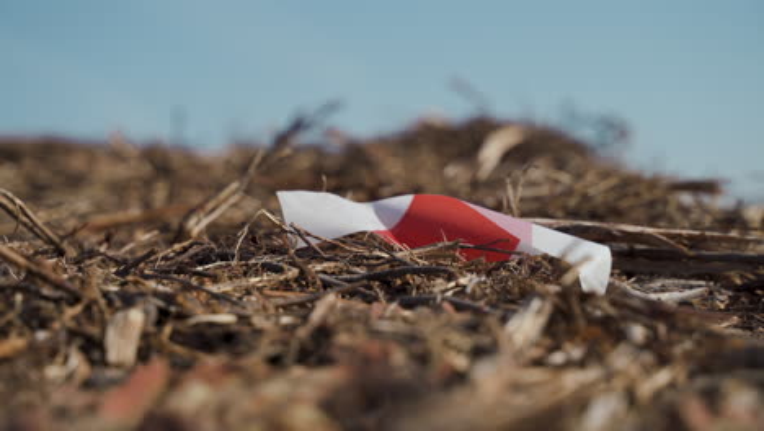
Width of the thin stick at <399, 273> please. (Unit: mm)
7 millimeters
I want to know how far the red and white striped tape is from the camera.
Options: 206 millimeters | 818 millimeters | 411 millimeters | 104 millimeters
818 millimeters
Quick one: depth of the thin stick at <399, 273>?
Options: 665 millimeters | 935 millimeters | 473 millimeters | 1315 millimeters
665 millimeters
